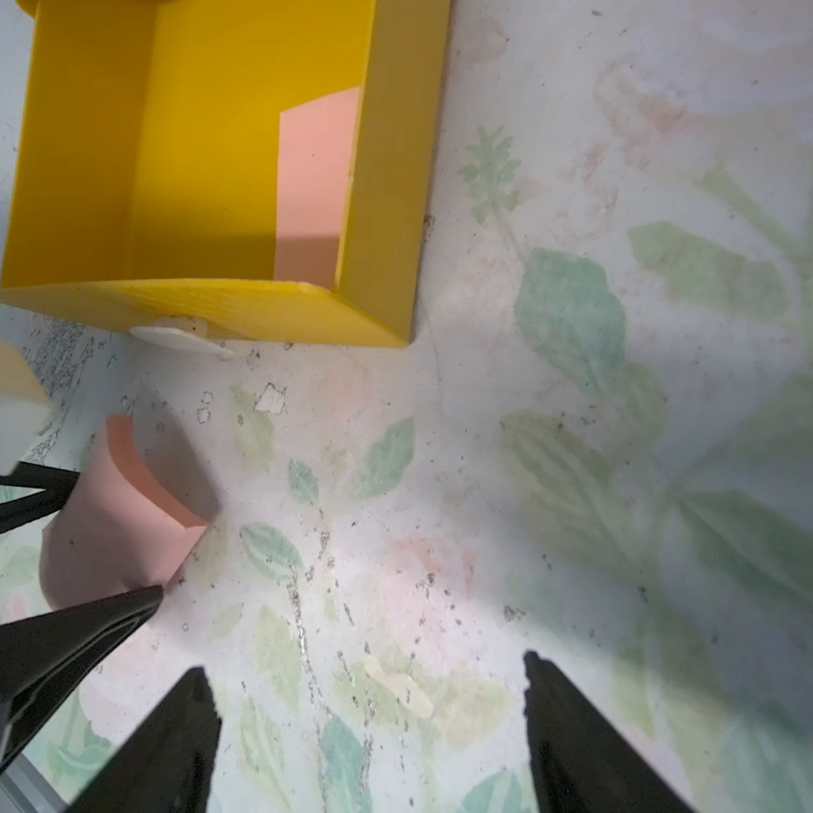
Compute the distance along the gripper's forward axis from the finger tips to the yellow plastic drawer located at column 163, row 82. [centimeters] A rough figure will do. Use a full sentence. Only counting the approach direction, the yellow plastic drawer located at column 163, row 82 is forward of the fingertip plane by 25 centimeters.
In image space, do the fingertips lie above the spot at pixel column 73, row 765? Yes.
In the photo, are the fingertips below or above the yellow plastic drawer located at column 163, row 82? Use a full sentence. In the photo, the fingertips are below the yellow plastic drawer located at column 163, row 82.
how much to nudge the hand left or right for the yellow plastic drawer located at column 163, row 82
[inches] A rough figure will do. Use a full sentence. Lining my fingers up with the yellow plastic drawer located at column 163, row 82 takes a sideways move of 4 inches left.
